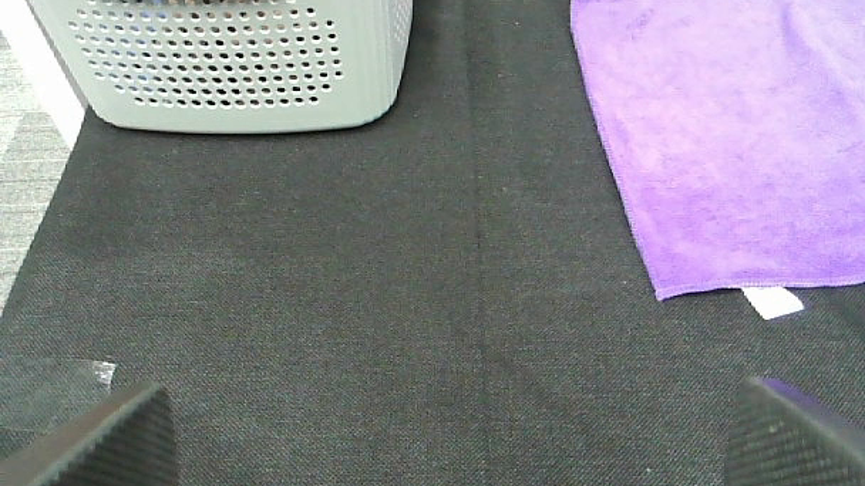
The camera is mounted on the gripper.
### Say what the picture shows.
A purple cloth and a light grey basket with holes rest on a dark fabric-covered surface, with gripper fingers at the bottom corners.

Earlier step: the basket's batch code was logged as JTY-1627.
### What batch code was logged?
The logged batch code was JTY-1627.

### What forward advance puts the fingertips level with the tag located at column 776, row 303?
23.6 centimeters

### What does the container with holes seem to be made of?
Light grey plastic

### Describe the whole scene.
A dark woven fabric covers the work surface, with a light grey perforated basket at the top left and a purple cloth with a white label at the right. A piece of clear tape is at the lower left, and patterned grey flooring shows beyond the left edge. Two dark ridged gripper fingers show at the bottom corners, and the middle of the surface is empty.

### is the gripper right of the tag located at column 776, row 303
Return a boolean.
False

